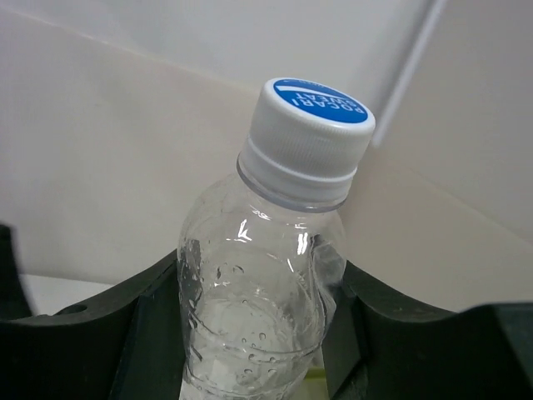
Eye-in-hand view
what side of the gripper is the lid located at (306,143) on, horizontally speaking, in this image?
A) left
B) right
B)
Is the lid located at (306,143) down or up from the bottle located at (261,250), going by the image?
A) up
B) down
A)
